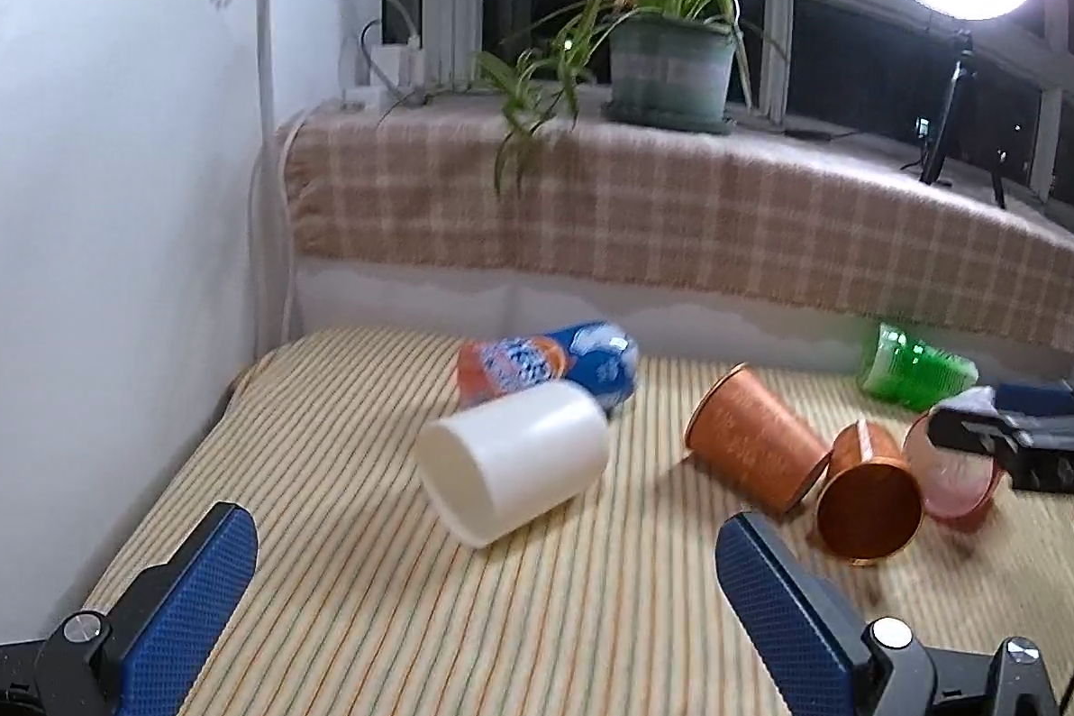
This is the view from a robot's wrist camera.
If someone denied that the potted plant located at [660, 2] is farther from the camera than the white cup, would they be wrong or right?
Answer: wrong
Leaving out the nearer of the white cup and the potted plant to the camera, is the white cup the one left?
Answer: no
